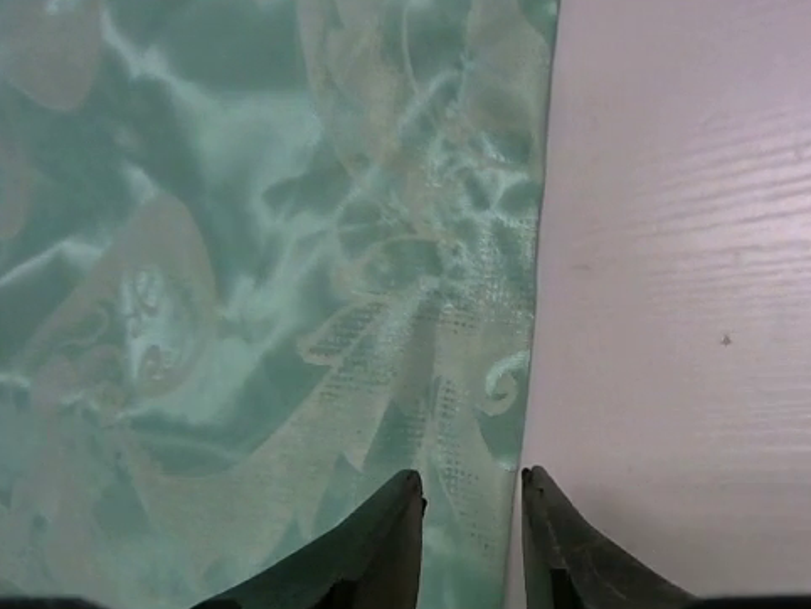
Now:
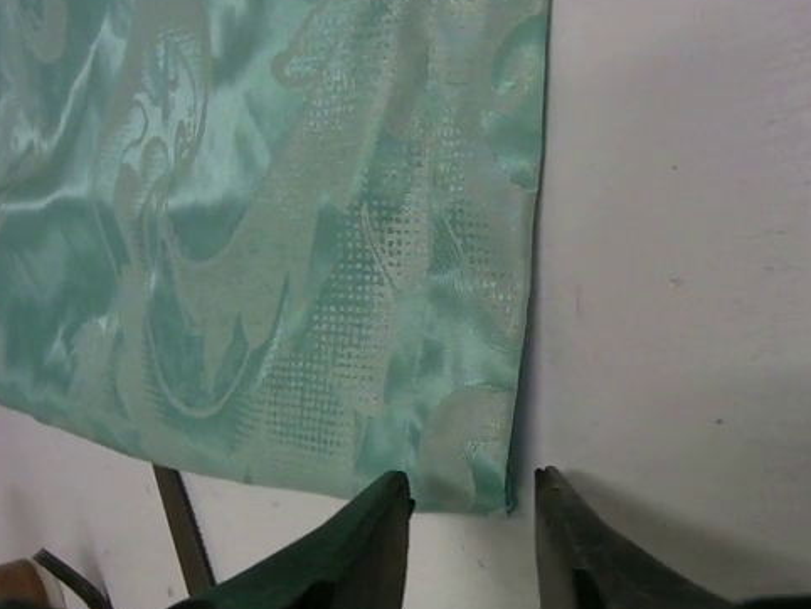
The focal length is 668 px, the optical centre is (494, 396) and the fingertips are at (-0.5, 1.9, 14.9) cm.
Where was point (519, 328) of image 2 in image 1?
[499, 571]
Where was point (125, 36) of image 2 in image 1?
[101, 251]
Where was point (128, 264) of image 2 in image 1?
[53, 454]
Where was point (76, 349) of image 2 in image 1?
out of view
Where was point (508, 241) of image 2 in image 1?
[495, 505]
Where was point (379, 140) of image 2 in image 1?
[391, 414]
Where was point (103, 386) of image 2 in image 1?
[24, 564]
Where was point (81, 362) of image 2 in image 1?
out of view
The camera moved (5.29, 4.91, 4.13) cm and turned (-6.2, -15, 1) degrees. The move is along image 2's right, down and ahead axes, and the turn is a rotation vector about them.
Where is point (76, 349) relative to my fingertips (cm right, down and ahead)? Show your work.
In image 1: out of view, so can't triangulate
Depth by eye ≈ 31.4 cm
Right of the camera ≈ -19.9 cm
Down from the camera ≈ -2.3 cm
Offset = (right, down, depth) − fingertips = (-19.9, -2.3, 31.4) − (-0.5, 1.9, 14.9) = (-19.4, -4.2, 16.5) cm
Between the fingers? no
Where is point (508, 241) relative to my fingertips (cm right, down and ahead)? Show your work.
In image 1: (495, 505)
Lens distortion: small
Corrected for the turn = (495, 505) rotated by (6.2, 15, -1) degrees = (674, 432)
Disparity in y = 432 − 241 = 191 px
Pixels from centre = 432 − 396 = 36 px
Depth = (focal length × move down − pixels from centre × move ahead) ÷ disparity = (668 × 4.91 − 36 × 4.13) ÷ 191 = (3279.88 − 148.68) ÷ 191 = 3131.2 ÷ 191 = 16.4 cm
Right of the camera = (x − centre x) × depth ÷ focal length = (508 − 494) × 16.4 ÷ 668 = 0.3 cm
Down from the camera = (y − centre y) × depth ÷ focal length = (241 − 396) × 16.4 ÷ 668 = -3.8 cm
Offset = (right, down, depth) − fingertips = (0.3, -3.8, 16.4) − (-0.5, 1.9, 14.9) = (0.8, -5.7, 1.5) cm
Between the fingers? no
